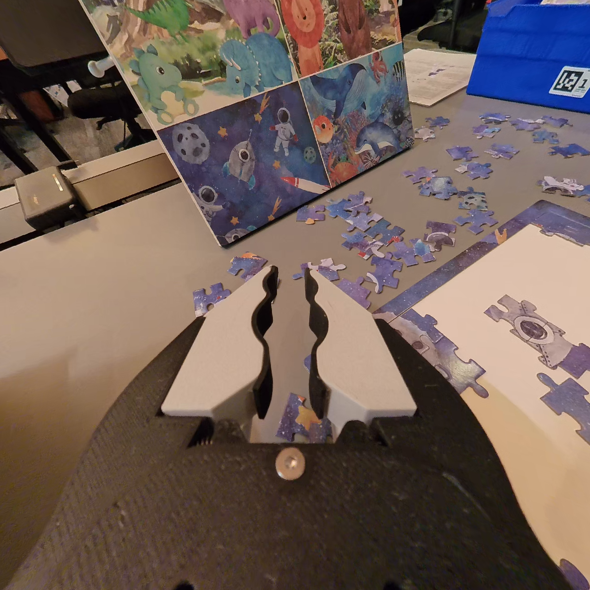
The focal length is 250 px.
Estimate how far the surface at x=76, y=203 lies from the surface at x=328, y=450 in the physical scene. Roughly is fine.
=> 16 inches
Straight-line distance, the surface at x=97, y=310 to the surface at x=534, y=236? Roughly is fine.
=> 16 inches
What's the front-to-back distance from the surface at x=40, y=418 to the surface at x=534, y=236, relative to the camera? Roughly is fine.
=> 2 inches
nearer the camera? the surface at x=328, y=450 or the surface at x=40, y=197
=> The surface at x=328, y=450
